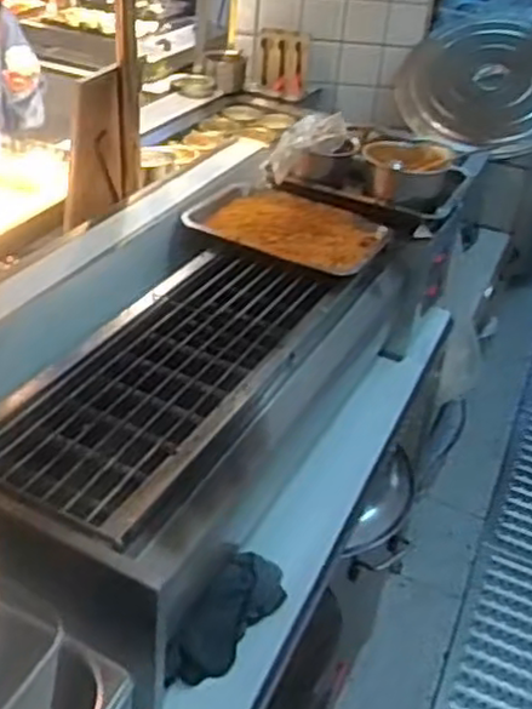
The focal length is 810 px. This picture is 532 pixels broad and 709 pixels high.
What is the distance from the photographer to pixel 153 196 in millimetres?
1241

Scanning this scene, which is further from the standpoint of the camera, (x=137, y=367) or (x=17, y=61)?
(x=17, y=61)

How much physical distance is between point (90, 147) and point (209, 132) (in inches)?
35.85

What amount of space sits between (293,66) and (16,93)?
933 millimetres

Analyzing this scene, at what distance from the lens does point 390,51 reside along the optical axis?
240.8cm

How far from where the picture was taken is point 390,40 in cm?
243.0

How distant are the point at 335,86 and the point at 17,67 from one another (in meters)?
1.103

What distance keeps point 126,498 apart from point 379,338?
0.611m

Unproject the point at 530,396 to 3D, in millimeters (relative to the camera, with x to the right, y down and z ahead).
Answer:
(831, 127, 2566)

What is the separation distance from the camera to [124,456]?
86.2 centimetres

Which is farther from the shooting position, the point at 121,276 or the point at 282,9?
the point at 282,9

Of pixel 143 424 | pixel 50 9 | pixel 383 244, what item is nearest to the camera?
pixel 143 424

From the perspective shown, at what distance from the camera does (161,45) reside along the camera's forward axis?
243.4 cm

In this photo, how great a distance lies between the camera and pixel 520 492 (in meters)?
2.158

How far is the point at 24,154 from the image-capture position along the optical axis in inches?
65.29

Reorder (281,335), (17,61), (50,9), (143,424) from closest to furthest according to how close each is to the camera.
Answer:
(143,424) < (281,335) < (17,61) < (50,9)

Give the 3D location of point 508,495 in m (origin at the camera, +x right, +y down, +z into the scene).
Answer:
(0.631, 0.357, 2.160)

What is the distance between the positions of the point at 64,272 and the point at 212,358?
243mm

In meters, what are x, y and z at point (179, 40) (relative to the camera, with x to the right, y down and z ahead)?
(-0.280, -1.016, 2.517)

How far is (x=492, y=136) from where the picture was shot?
2.318 meters

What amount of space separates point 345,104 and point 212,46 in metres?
0.468

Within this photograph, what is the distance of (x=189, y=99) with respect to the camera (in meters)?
2.424

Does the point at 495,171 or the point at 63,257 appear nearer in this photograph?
the point at 63,257
